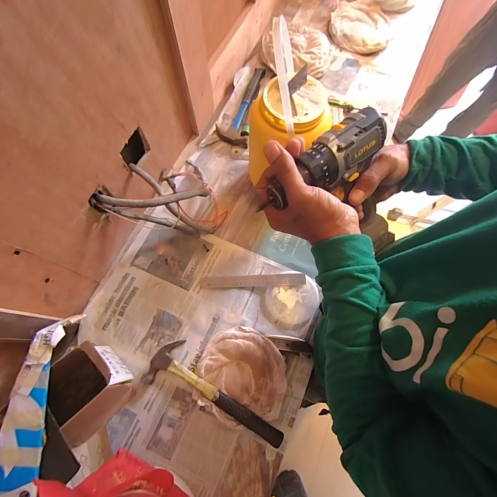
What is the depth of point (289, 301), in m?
0.546
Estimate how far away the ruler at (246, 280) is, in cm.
56.0
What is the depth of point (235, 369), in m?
0.480
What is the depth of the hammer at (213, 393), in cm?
48.6
